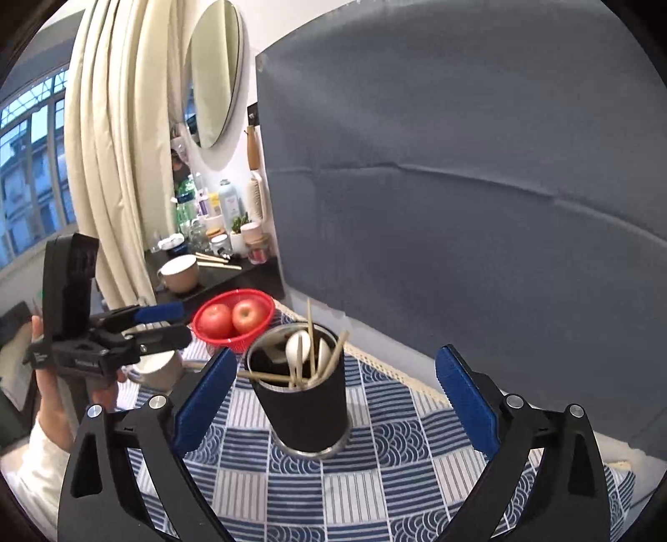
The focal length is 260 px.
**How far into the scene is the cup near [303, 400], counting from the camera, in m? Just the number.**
0.224

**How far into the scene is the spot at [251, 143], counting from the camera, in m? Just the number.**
0.553

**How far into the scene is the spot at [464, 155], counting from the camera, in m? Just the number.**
0.251

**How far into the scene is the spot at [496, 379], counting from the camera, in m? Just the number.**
0.326

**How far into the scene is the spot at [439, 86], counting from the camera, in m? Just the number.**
0.229

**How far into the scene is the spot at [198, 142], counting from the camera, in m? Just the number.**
0.878

